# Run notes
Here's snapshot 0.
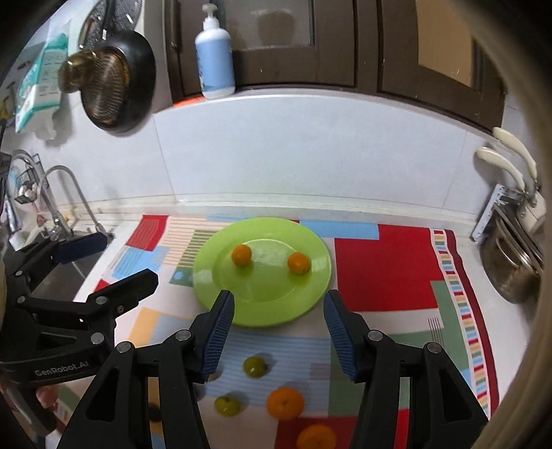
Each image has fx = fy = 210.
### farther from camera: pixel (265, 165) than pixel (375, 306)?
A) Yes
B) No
A)

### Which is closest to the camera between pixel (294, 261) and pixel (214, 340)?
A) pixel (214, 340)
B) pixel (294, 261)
A)

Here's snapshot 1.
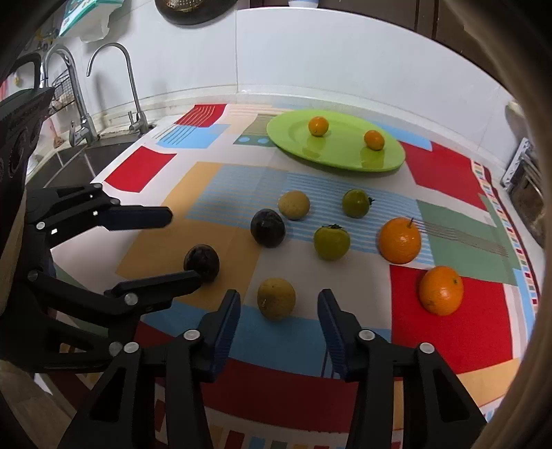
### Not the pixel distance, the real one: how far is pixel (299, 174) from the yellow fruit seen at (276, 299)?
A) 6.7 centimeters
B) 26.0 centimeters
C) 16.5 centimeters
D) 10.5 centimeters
C)

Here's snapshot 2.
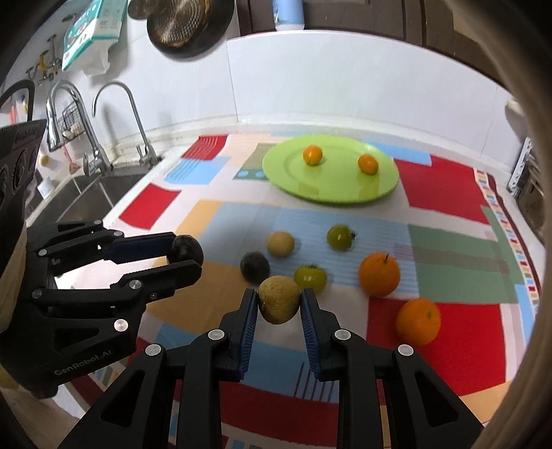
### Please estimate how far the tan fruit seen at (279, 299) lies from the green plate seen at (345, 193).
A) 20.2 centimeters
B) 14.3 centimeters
A)

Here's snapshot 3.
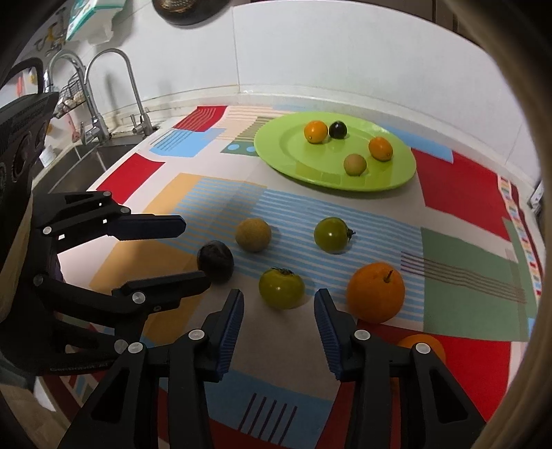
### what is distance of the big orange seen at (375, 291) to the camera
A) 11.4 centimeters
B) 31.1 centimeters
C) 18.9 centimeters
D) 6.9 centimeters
A)

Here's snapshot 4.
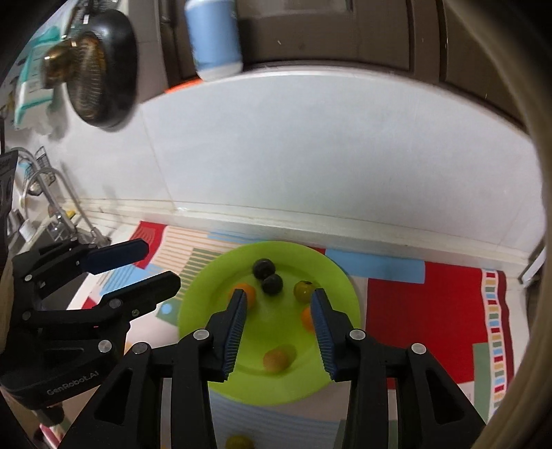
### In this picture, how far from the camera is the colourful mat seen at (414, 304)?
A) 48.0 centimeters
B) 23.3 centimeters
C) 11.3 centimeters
B)

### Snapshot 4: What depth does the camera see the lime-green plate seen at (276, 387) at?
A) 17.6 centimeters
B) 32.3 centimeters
A)

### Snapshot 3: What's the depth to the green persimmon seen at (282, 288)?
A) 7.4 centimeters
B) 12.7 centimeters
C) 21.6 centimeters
B)

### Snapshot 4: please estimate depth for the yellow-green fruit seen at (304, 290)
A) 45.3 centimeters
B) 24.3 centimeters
B)

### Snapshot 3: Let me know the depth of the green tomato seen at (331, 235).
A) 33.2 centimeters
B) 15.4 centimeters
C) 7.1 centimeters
B)

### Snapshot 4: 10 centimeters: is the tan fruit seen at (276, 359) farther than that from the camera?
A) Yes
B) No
A)

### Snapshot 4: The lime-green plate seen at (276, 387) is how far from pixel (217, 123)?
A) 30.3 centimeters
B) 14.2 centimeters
A)

